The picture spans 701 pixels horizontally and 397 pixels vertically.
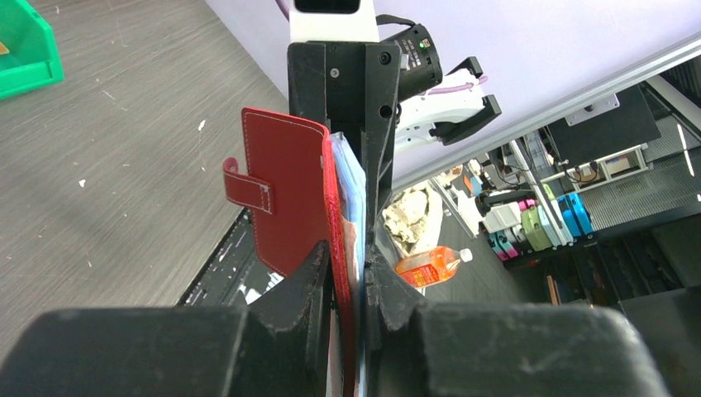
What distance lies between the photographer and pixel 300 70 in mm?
209

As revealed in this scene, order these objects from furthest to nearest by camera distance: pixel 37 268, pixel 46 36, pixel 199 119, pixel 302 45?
pixel 199 119
pixel 46 36
pixel 37 268
pixel 302 45

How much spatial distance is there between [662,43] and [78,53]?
1019mm

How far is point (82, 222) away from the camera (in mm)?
435

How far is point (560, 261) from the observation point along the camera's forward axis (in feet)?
17.082

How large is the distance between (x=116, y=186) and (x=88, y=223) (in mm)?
66

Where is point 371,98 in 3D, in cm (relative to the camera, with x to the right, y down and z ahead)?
(1.3, -6.1, 21.2)

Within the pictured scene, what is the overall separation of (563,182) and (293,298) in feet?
18.472

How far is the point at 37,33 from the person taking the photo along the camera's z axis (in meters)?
0.415

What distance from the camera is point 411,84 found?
0.305m

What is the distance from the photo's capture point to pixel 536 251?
5023 mm

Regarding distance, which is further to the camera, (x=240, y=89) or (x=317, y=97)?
(x=240, y=89)

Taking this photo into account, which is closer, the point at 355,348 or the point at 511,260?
the point at 355,348

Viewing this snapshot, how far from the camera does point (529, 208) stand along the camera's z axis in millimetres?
4798

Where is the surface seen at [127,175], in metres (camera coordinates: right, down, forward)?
(-0.315, -0.036, 0.502)

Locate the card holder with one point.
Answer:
(286, 189)

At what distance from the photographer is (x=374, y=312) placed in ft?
0.242

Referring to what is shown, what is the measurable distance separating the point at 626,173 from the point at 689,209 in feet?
2.523
